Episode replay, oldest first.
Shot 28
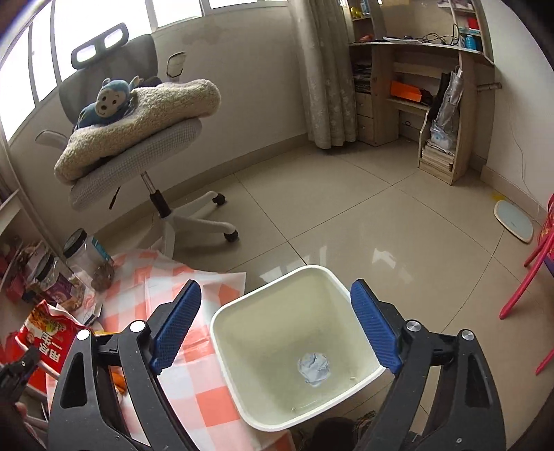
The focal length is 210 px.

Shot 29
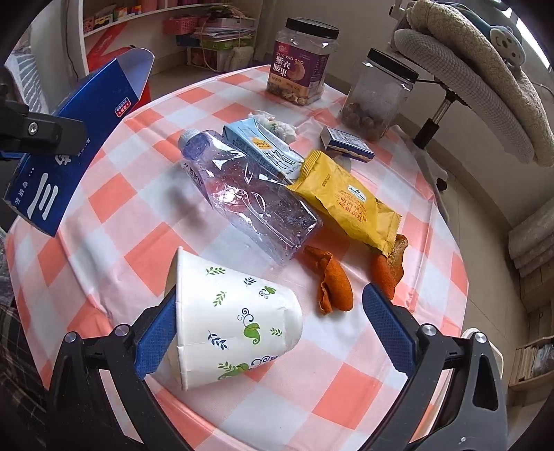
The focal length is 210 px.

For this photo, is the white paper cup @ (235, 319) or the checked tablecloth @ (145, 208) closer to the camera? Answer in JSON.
{"result": "white paper cup"}
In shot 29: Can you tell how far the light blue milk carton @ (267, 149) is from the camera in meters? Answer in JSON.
{"result_m": 0.223}
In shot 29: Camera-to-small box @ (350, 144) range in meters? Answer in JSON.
{"result_m": 0.226}
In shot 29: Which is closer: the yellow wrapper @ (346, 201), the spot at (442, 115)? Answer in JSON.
{"result": "yellow wrapper @ (346, 201)"}
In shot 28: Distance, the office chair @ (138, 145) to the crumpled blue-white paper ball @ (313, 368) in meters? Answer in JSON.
{"result_m": 0.690}
